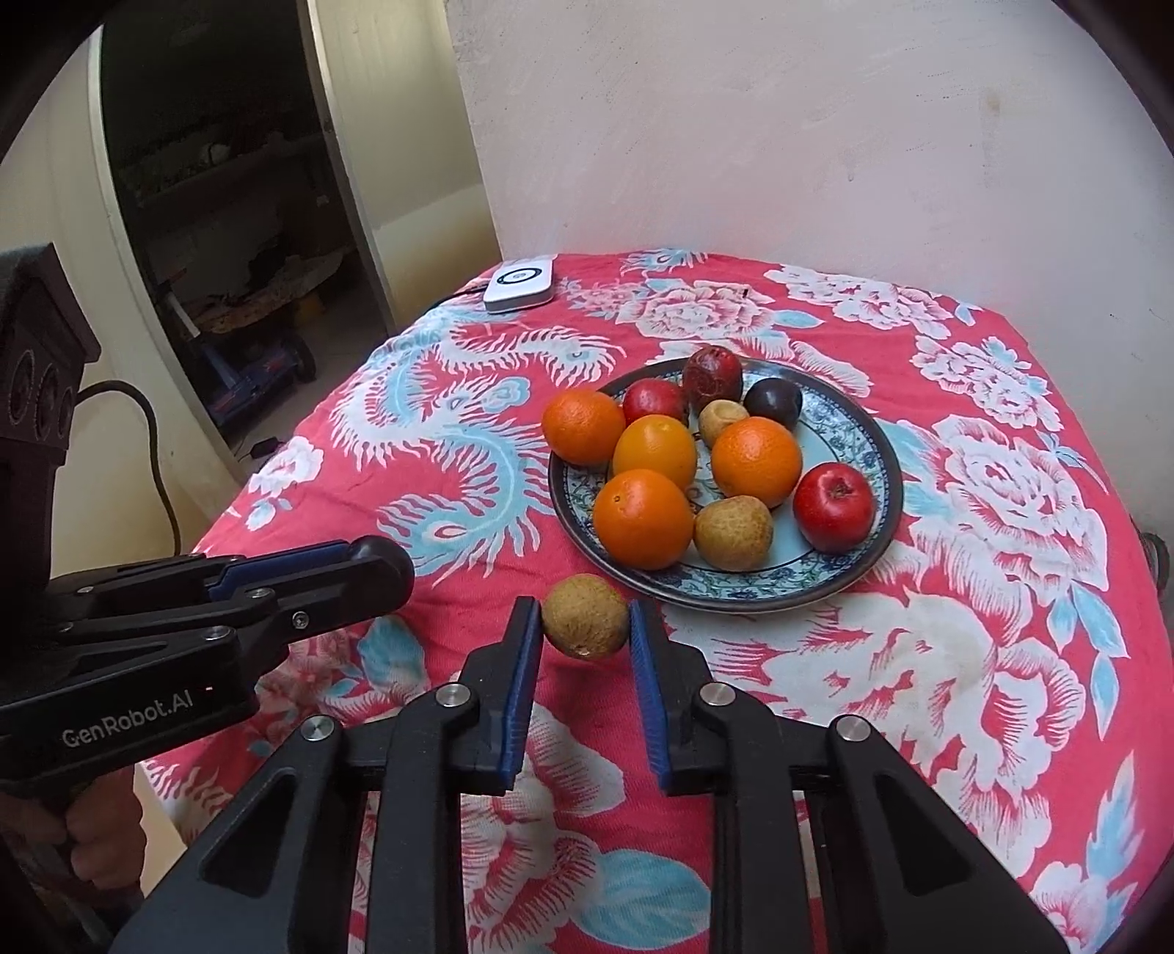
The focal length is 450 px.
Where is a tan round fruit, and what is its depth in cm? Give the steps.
Location: (731, 531)
Endpoints: (733, 497), (733, 571)
Apparent span = 571 - 497 = 74 px
Physical span ≈ 2.4 cm
Distance from the camera = focal length · physical span / apparent span = 450 · 2.4 / 74 = 14.6 cm
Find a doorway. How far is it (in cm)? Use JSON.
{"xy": [250, 256], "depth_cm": 221.1}
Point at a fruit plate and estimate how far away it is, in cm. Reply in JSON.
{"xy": [833, 428], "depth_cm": 18.8}
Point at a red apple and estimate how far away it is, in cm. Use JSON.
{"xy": [833, 494], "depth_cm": 13.2}
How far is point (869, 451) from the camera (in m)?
0.170
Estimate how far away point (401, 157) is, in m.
1.107
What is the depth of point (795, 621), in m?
0.136
